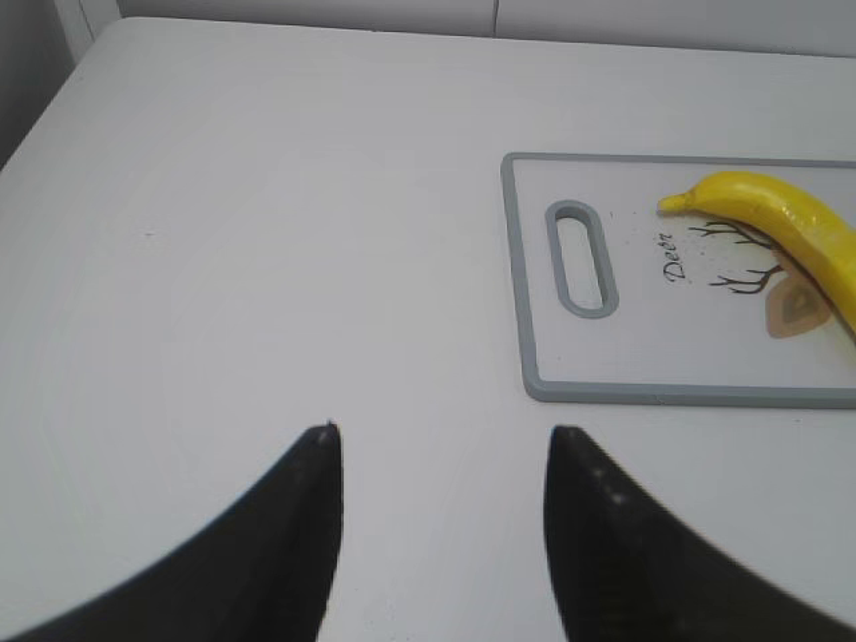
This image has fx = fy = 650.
Distance of the banana from the gripper fingertips? Use millimeters. 419 mm
